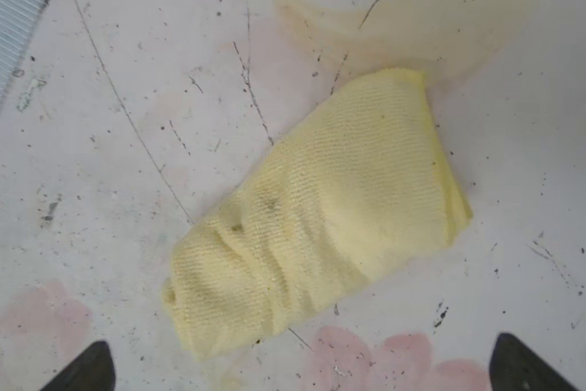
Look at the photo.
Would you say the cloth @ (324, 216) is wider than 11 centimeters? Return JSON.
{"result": false}

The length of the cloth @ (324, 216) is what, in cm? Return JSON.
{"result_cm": 14.8}

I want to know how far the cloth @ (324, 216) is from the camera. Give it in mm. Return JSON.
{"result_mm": 189}

